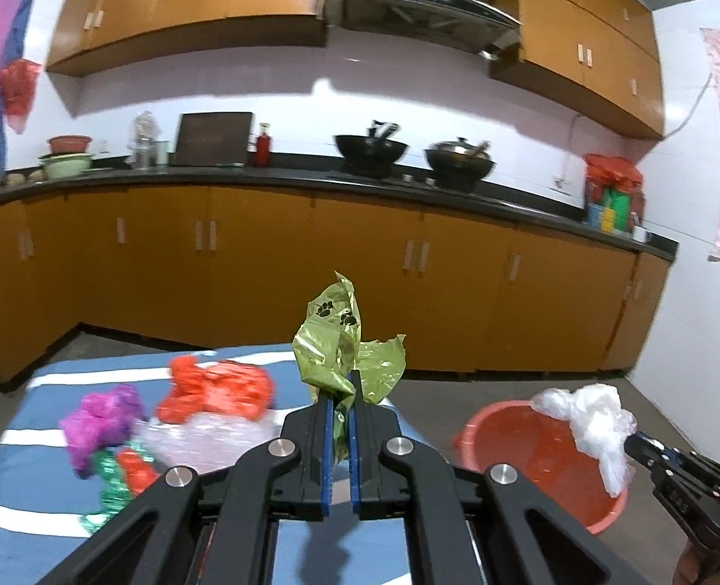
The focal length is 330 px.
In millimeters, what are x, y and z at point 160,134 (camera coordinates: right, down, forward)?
(-1070, -872, 1426)

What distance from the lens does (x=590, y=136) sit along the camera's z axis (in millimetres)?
1519

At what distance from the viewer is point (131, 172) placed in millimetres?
1048

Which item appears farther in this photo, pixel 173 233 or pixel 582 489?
pixel 173 233

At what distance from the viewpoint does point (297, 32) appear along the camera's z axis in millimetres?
1159

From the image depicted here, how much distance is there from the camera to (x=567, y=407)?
0.227 metres

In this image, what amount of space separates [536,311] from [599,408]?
1.191 metres

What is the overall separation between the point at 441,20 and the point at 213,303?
1.578m

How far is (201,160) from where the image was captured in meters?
1.429

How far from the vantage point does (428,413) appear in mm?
1174

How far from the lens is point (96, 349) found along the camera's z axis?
3.822ft

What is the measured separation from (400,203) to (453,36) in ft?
3.340

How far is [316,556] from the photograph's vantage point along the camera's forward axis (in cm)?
22.3

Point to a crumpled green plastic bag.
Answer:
(343, 342)

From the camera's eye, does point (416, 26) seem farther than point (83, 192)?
Yes

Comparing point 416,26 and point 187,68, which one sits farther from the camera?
point 187,68

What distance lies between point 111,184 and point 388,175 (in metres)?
1.158

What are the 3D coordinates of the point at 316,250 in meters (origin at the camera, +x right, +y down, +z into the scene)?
(-0.149, -0.146, 1.143)
